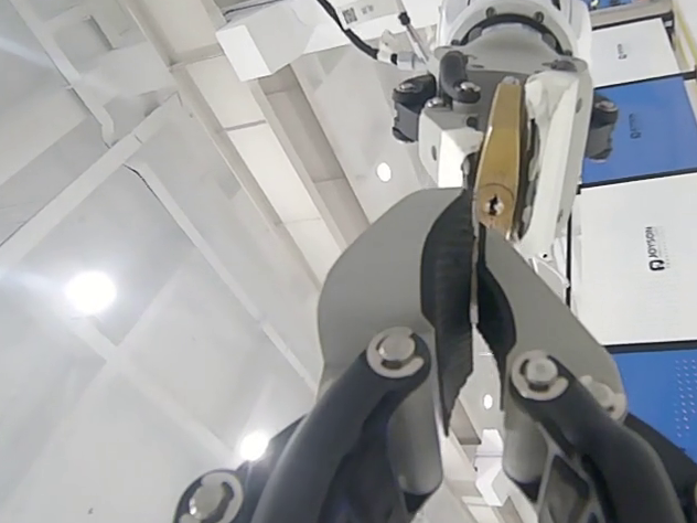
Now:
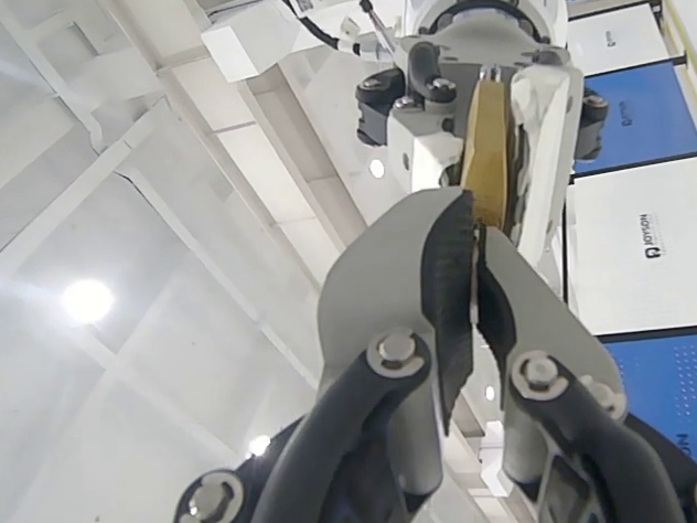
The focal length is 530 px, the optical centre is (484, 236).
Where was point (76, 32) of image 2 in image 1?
[92, 26]
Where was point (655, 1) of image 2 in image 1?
[667, 16]
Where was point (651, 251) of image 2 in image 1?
[655, 263]
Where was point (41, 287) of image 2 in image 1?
[45, 277]
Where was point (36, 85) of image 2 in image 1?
[53, 76]
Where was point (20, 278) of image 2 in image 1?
[25, 267]
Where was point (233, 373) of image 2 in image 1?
[234, 369]
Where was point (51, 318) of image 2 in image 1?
[54, 308]
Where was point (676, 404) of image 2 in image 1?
[675, 417]
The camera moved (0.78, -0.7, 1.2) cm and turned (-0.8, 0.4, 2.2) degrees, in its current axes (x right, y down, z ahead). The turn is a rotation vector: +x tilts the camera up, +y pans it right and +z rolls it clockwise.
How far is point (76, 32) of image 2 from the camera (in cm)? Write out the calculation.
Match in image 1: (92, 26)
Lens distortion: too large to triangulate
Estimated depth ≈ 275.5 cm
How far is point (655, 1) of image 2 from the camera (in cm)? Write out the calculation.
Match in image 1: (667, 16)
Lens distortion: small
Corrected for the turn = (667, 16) rotated by (0.8, -0.4, -2.2) degrees = (655, 1)
Disparity in x = 655 − 655 = 0 px, too small to triangulate
Estimated depth ≈ 512.2 cm
